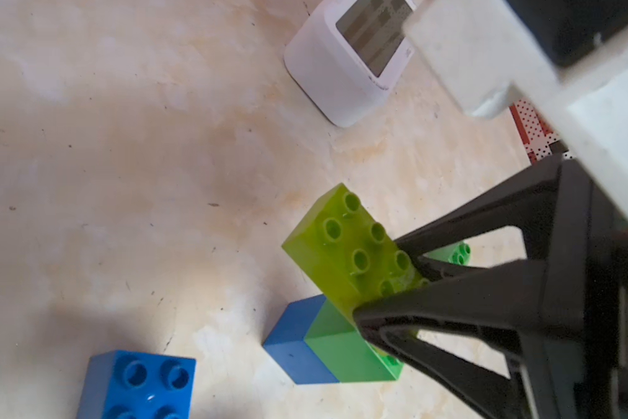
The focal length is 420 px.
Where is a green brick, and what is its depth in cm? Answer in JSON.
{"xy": [358, 364], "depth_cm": 19.4}
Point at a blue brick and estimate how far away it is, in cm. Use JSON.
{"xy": [287, 348], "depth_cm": 22.2}
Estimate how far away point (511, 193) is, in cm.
14.8
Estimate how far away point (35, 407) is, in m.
0.163
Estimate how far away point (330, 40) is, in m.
0.280
